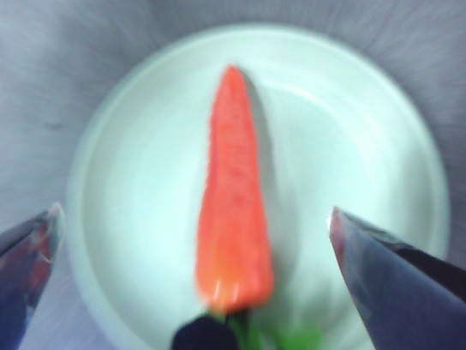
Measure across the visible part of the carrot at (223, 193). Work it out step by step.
Actual size ≈ 11.2 cm
Opposite edges: (213, 103), (238, 310)
Size in pixels = √((238 − 213)² + (310 − 103)²) = 209 px
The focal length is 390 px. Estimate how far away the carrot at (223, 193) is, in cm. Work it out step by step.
Depth = focal length × actual size ÷ size in pixels = 390 × 11.2 ÷ 209 = 20.9 cm
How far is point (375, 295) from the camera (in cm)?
10.0
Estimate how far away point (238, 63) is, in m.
0.239
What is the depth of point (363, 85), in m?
0.208
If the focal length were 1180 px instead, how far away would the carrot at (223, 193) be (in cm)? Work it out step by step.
Depth = focal length × actual size ÷ size in pixels = 1180 × 11.2 ÷ 209 = 63.2 cm
